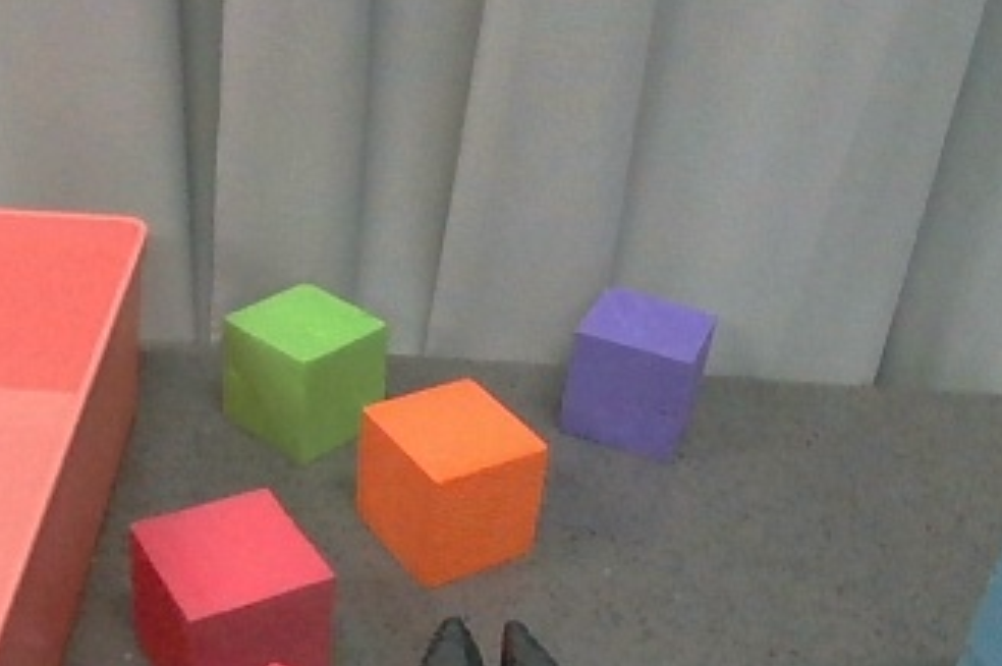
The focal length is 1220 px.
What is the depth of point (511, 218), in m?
0.661
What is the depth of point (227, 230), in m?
0.666
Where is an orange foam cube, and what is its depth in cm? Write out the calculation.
Pixel: (453, 468)
Opposite edges: (426, 389), (477, 568)
Size in pixels = sqrt((477 - 426)^2 + (568 - 389)^2) = 186 px
True size: about 8.4 cm
Depth = focal length * true size / size in pixels = 1220 * 8.4 / 186 = 55.1 cm
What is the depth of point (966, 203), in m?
0.674
